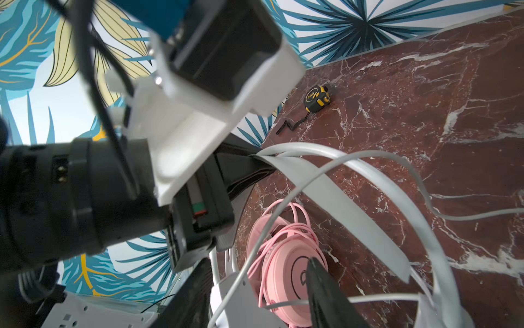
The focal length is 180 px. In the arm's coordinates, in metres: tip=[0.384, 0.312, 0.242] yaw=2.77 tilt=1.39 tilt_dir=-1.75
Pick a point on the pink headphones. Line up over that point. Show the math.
Pink headphones: at (277, 279)
Spot straight below the gripper: (411, 323)
Offset right in the picture ≈ -0.101 m
Offset up in the picture ≈ 0.044 m
Picture right, in the arm's axes = (cos(yaw), sin(yaw)) = (cos(2.77), sin(2.77)) = (-0.932, 0.363)
Picture up, in the arm's axes = (-sin(yaw), cos(yaw)) = (-0.363, -0.932)
Move = offset right × picture right + offset up × picture up = -0.101 × (-0.932, 0.363) + 0.044 × (-0.363, -0.932) = (0.078, -0.078) m
New position = tip + move = (0.384, 0.312) + (0.078, -0.078) = (0.462, 0.234) m
Distance to move = √(0.078² + (-0.078)²) = 0.110 m
Already lined up (within 0.02 m)? 0.110 ≥ 0.02, so no
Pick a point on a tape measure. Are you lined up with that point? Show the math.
Tape measure: at (317, 98)
Spot straight below the gripper: (411, 323)
Offset right in the picture ≈ 0.034 m, after correcting for the viewing angle (in raw pixels, the point is left of the landing spot)
Offset up in the picture ≈ 0.400 m
Picture right, in the arm's axes = (cos(yaw), sin(yaw)) = (cos(2.77), sin(2.77)) = (-0.932, 0.363)
Picture up, in the arm's axes = (-sin(yaw), cos(yaw)) = (-0.363, -0.932)
Move = offset right × picture right + offset up × picture up = 0.034 × (-0.932, 0.363) + 0.400 × (-0.363, -0.932) = (-0.177, -0.360) m
New position = tip + move = (0.384, 0.312) + (-0.177, -0.360) = (0.207, -0.048) m
Distance to move = √((-0.177)² + (-0.360)²) = 0.401 m
Lined up (within 0.02 m)? 0.401 ≥ 0.02, so no
